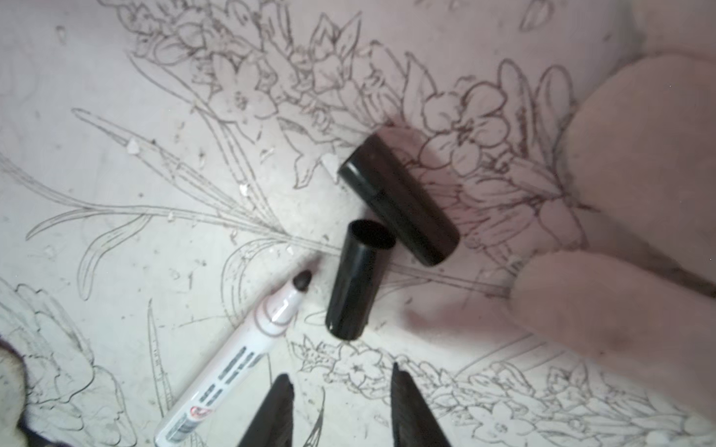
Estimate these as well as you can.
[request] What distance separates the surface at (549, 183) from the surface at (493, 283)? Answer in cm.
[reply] Somewhere around 3.0 centimeters.
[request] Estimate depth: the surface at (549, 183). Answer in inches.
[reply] About 3.3 inches.
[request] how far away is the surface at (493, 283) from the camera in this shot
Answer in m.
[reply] Roughly 0.099 meters.
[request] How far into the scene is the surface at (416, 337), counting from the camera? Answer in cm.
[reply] Roughly 11.3 centimeters from the viewpoint.
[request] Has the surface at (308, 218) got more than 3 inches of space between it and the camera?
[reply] Yes
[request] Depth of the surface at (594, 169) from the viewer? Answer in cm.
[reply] Roughly 8.0 centimeters from the viewpoint.
